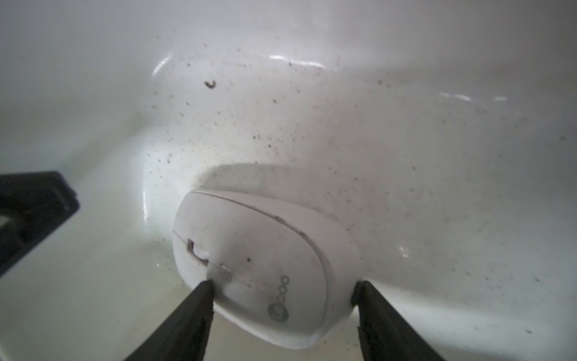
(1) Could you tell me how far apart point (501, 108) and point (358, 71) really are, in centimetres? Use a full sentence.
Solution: The vector from point (501, 108) to point (358, 71) has a length of 5.6cm.
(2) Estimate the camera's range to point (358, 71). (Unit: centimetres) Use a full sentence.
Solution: The depth of point (358, 71) is 8.7cm.
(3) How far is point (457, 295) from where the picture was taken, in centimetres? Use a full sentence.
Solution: Measured from the camera, point (457, 295) is 10.1cm away.
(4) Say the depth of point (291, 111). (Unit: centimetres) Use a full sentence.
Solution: The depth of point (291, 111) is 9.8cm.
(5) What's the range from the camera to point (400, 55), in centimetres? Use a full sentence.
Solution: The camera is separated from point (400, 55) by 8.2cm.
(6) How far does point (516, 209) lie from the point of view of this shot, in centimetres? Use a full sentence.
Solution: From the lens, point (516, 209) is about 8.5cm away.
